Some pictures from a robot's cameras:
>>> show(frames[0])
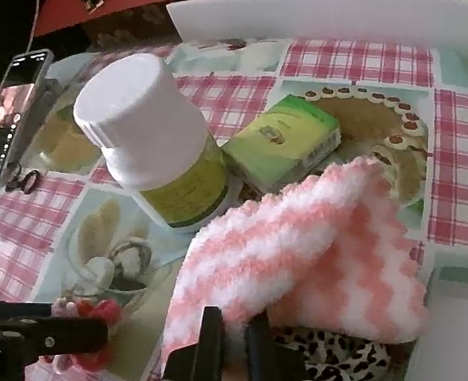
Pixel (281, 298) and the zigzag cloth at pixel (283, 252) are seventeen millimetres apart.
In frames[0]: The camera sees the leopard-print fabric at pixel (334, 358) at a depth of one hundred thirteen millimetres.
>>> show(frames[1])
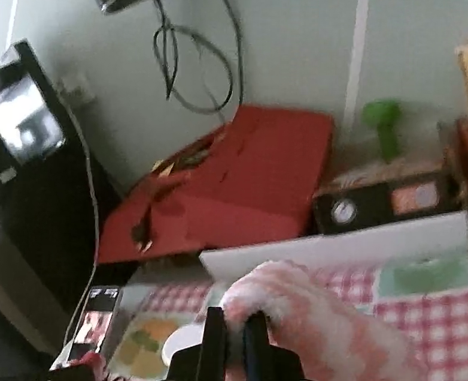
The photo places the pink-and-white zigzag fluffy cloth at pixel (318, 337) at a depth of one hundred eleven millimetres.
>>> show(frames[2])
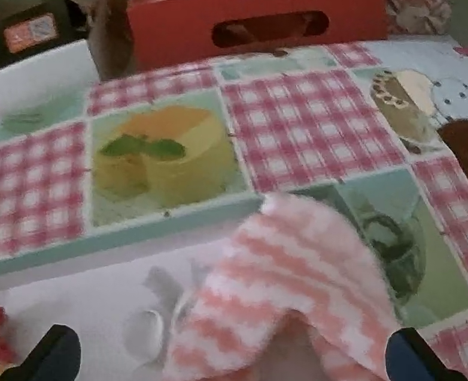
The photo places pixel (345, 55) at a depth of three hundred forty-eight millimetres.
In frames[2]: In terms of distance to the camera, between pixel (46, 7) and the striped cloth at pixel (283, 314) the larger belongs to pixel (46, 7).
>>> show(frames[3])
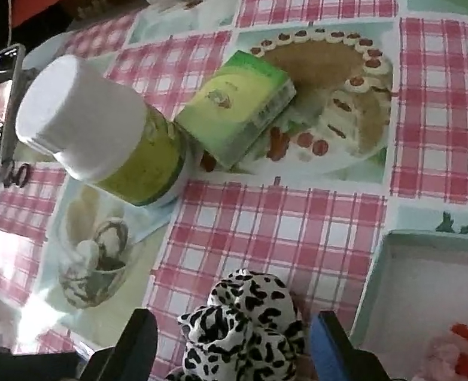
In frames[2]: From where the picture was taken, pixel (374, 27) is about four hundred thirty-six millimetres away.
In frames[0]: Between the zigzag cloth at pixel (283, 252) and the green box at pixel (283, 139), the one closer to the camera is the zigzag cloth.
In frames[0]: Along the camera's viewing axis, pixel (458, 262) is one hundred sixty-two millimetres out.
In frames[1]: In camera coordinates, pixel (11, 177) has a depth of seven hundred four millimetres.
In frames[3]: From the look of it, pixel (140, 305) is two hundred six millimetres from the camera.
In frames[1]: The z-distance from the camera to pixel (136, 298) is five hundred ninety-eight millimetres.
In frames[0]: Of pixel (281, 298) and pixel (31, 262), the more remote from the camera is pixel (31, 262).
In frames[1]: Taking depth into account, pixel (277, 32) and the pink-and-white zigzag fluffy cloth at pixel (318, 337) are six hundred fifty-five millimetres apart.
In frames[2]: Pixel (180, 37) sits three hundred ninety-six millimetres from the camera.
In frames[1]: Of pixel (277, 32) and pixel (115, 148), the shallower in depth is pixel (277, 32).
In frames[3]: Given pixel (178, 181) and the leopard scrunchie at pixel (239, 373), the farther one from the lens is pixel (178, 181).
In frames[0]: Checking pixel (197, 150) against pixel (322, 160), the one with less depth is pixel (197, 150).
